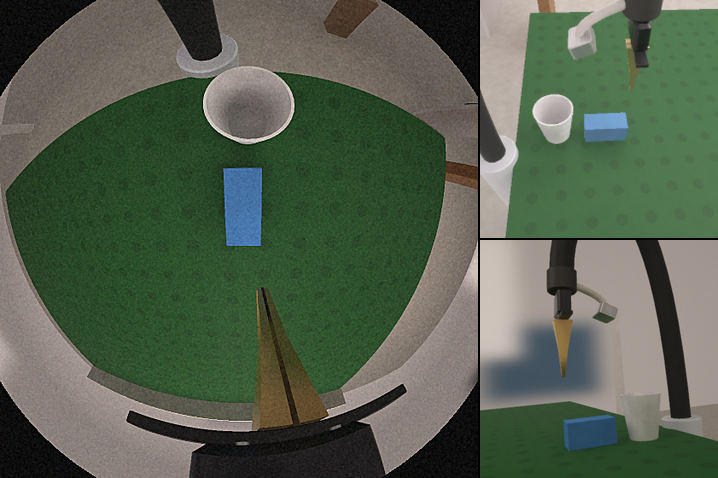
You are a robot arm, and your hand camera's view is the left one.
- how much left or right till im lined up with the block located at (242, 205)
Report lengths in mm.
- 14 mm left
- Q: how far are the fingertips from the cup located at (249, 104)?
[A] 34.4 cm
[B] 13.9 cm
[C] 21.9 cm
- C
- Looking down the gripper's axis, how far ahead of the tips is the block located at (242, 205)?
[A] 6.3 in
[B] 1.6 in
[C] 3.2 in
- C
